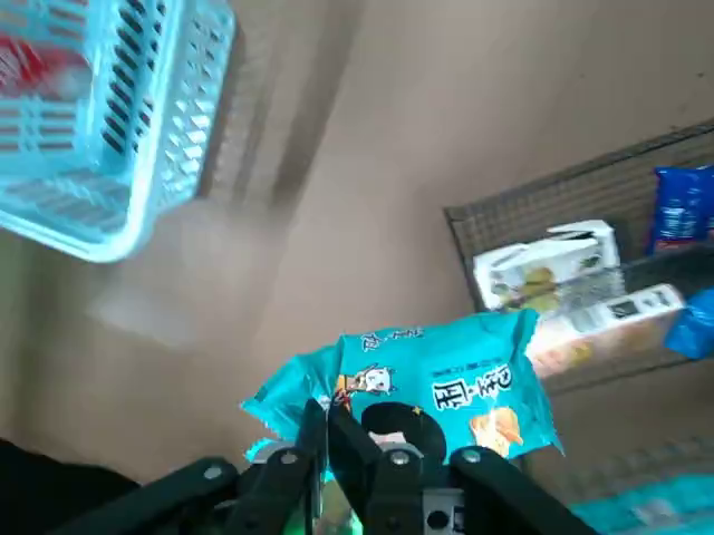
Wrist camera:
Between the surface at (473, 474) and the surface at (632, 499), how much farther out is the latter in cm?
13.1
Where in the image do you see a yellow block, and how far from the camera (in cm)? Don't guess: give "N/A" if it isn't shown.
N/A
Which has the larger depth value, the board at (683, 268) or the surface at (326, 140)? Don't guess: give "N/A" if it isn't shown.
N/A
